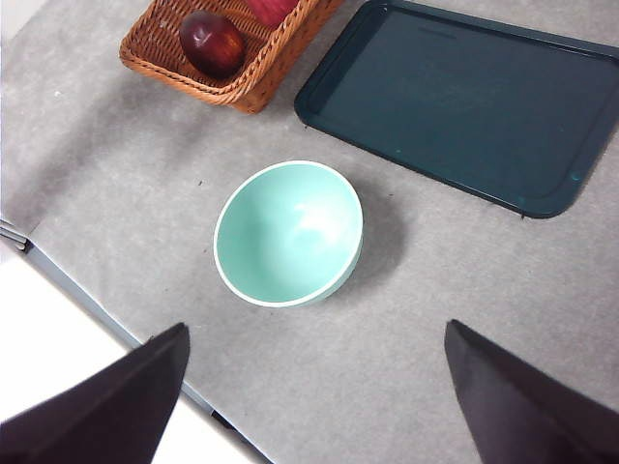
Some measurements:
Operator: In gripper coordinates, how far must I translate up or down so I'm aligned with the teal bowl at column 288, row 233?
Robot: For the arm to point straight at the teal bowl at column 288, row 233, its up/down shift in the gripper frame is 7.0 cm down.
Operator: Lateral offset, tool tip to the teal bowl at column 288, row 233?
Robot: For the fingers to line up with the teal bowl at column 288, row 233, the hand should shift 2.6 cm to the left.
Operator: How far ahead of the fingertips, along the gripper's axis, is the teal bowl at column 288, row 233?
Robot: Along the gripper's pointing direction, the teal bowl at column 288, row 233 lies ahead of the fingertips by 25.6 cm.
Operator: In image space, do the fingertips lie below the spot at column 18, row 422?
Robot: No.
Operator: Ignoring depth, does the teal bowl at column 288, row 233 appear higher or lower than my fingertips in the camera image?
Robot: In the camera image, the teal bowl at column 288, row 233 appears higher than the fingertips.
